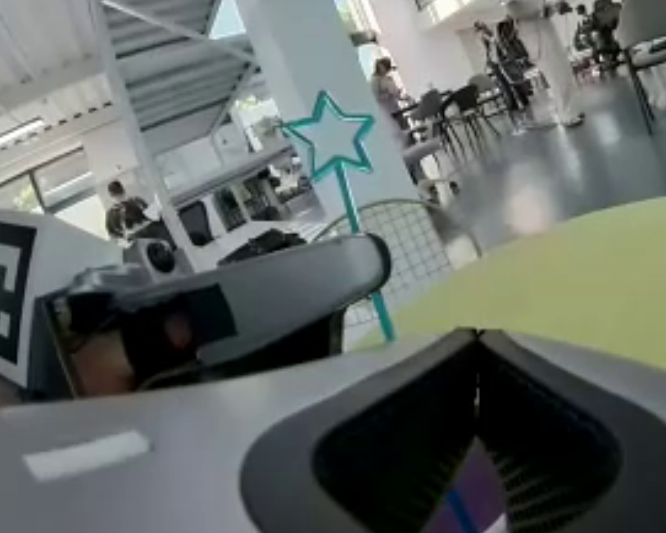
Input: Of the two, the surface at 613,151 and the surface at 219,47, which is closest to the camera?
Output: the surface at 219,47
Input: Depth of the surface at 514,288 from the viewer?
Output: about 36.7 cm
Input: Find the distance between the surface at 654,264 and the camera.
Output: about 26.0 cm
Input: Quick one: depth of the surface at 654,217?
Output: about 30.1 cm
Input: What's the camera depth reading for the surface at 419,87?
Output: about 624.0 cm
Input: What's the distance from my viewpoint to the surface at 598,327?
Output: about 25.3 cm
